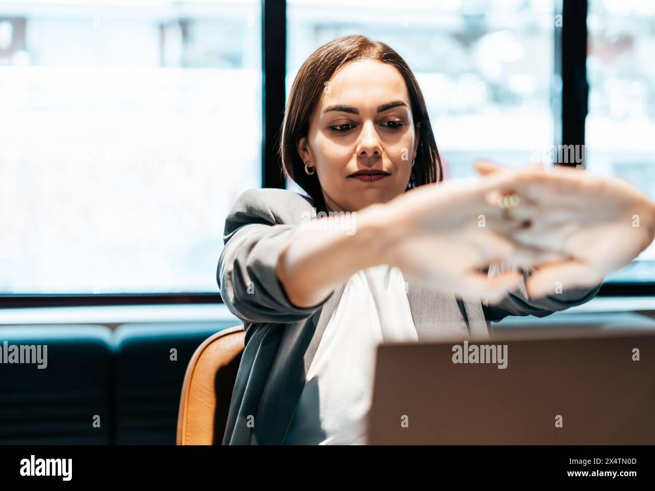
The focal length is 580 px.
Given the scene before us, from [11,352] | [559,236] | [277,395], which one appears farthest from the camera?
[11,352]

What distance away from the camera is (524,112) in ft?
7.31

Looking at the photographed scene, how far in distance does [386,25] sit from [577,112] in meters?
0.81

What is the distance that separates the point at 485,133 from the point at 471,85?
0.62 ft

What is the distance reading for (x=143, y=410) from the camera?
190cm

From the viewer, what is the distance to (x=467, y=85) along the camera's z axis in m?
2.18

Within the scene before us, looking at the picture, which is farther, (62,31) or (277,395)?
(62,31)

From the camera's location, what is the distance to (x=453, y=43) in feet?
7.10

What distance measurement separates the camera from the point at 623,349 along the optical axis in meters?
0.43

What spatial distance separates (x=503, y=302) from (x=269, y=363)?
0.37 metres

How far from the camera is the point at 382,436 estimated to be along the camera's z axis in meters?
0.44

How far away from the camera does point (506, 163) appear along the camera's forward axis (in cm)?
225

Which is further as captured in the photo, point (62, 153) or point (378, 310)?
point (62, 153)

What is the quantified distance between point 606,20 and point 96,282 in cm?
216

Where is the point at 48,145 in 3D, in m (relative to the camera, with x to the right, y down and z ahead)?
(-0.98, -0.35, 2.02)

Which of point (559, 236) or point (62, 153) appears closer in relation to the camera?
point (559, 236)

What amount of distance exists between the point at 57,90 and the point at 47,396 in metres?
1.05

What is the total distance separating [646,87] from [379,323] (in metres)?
1.96

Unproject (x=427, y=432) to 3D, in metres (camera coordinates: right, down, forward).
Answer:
(0.08, 0.14, 0.44)

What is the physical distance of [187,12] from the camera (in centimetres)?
207

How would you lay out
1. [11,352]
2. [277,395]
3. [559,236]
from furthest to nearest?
[11,352]
[277,395]
[559,236]

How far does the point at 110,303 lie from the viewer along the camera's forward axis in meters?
2.11
